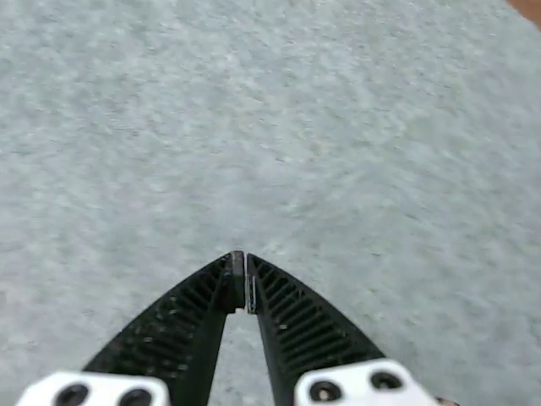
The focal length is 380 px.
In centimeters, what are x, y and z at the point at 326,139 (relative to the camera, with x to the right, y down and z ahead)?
(5.0, -4.4, 28.9)

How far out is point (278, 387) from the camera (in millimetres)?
84

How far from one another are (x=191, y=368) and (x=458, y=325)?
23.4 centimetres

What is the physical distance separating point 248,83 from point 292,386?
0.250 meters

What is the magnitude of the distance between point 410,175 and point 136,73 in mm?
219

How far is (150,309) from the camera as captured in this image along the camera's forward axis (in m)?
0.103

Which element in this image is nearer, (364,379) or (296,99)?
(364,379)

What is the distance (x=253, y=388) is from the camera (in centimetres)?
23.4

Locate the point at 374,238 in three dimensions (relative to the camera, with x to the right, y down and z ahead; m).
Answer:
(0.080, 0.029, 0.270)

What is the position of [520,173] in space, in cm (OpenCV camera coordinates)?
(20.0, -1.9, 29.7)

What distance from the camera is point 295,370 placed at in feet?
0.275

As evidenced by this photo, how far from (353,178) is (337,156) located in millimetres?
20

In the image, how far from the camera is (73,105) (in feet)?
0.912

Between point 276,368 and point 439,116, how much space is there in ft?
0.910

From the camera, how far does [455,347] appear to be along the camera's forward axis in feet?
0.842

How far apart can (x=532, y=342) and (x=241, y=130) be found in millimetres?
250

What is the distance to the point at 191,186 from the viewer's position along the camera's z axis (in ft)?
0.870

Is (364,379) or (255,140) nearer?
(364,379)

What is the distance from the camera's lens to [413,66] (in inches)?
12.47

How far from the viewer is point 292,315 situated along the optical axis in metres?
0.101

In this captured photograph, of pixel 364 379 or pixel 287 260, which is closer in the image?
pixel 364 379
